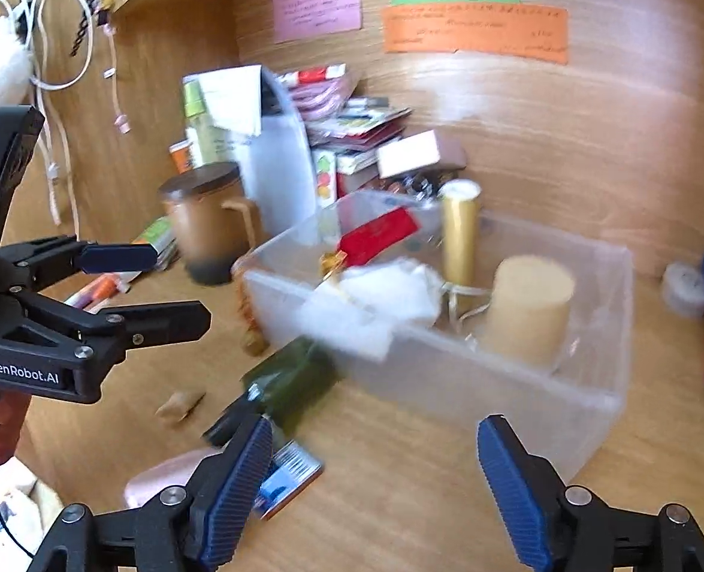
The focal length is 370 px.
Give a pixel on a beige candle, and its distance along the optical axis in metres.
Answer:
(529, 311), 0.204 metres

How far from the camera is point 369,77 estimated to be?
41.9 centimetres

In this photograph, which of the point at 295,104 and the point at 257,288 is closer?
the point at 257,288

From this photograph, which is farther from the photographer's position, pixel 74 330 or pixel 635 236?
pixel 635 236

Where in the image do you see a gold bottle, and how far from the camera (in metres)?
(460, 236), 0.256 metres

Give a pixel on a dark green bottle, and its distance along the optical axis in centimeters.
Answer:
[292,377], 22.1 centimeters

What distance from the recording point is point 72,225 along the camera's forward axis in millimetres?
369

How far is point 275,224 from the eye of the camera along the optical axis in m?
0.463

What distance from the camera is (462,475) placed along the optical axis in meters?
0.187

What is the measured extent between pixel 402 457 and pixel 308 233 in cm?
19.8

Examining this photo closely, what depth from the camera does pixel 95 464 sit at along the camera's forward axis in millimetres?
206

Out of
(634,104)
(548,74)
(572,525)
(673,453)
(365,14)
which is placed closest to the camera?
(572,525)

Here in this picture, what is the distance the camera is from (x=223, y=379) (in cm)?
27.1

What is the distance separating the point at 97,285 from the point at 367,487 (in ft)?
1.378

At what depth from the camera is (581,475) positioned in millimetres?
169

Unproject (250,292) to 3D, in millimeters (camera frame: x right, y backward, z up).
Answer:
(-74, -264, -4)

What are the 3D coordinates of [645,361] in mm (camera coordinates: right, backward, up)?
(242, -230, -55)

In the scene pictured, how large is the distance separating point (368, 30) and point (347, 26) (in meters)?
0.031

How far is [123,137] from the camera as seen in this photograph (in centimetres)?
39.8

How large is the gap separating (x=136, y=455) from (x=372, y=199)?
0.306 m

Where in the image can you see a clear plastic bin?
[505,386]
